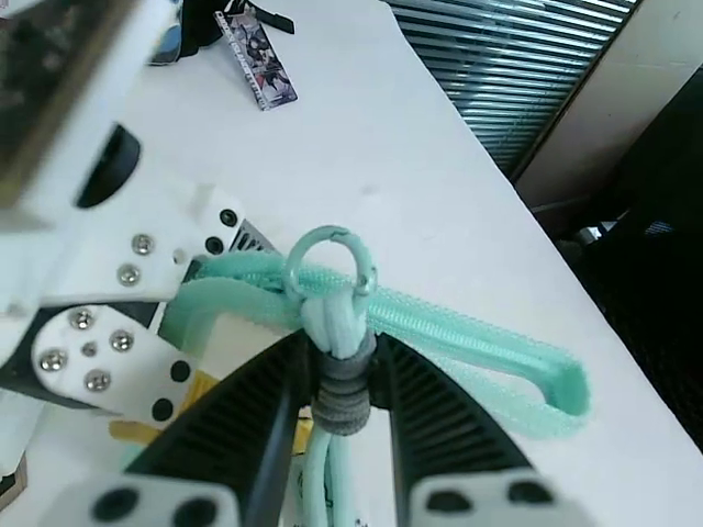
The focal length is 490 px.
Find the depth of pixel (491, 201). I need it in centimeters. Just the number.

56.5

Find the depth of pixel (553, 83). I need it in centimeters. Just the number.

110.7

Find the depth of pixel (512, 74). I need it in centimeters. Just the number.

103.3

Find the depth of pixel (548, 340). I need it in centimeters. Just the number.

48.1

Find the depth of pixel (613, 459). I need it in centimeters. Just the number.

43.5

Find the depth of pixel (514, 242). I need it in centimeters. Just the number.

54.2

